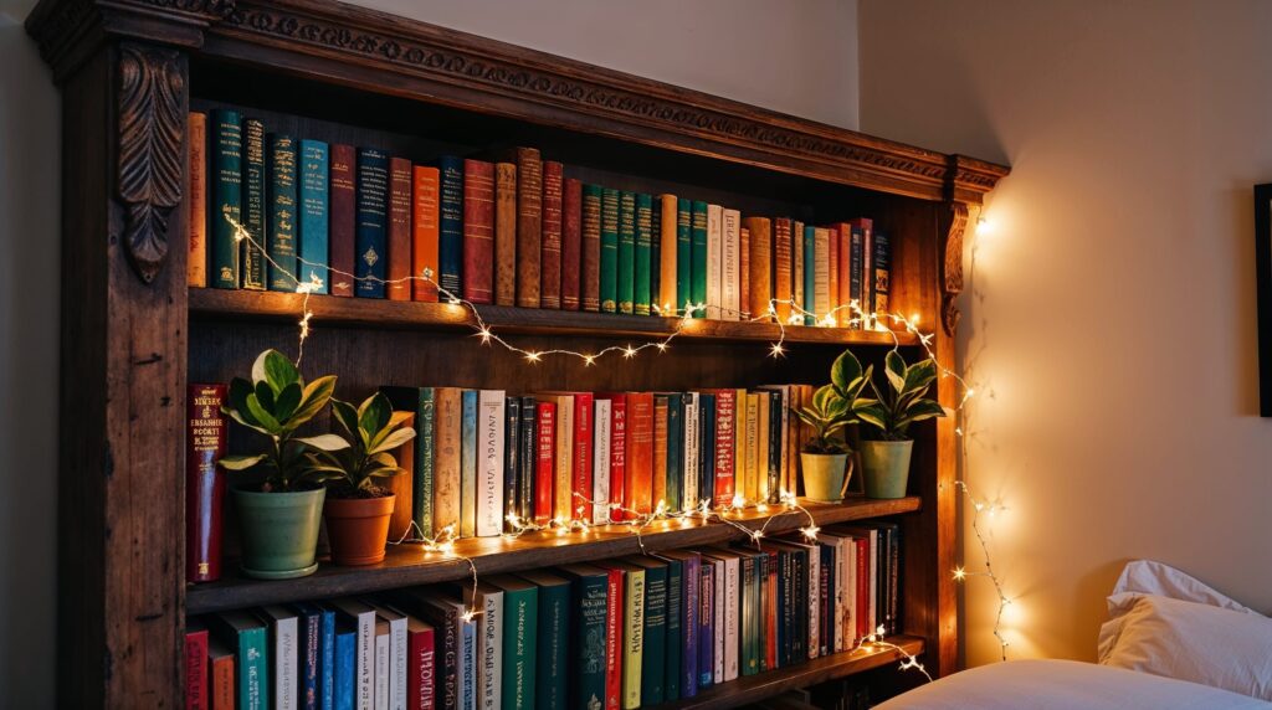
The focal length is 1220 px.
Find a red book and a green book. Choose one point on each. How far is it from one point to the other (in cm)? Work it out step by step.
Red book: at (204, 480), depth ≈ 158.9 cm
Green book: at (225, 195), depth ≈ 163.7 cm
Offset in the image plane ≈ 37.8 cm
Depth offset = 163.7 - 158.9 = 4.8 cm
Total distance = √(offset in the image plane² + depth offset²) = √(37.8² + 4.8²) = 38.1 cm
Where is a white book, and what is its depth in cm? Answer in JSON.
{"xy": [490, 462], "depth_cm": 190.4}
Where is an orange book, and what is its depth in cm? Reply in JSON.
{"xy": [425, 232], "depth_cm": 180.6}
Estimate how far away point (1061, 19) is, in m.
2.37
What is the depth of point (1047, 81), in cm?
238.9
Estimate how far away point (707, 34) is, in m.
2.47
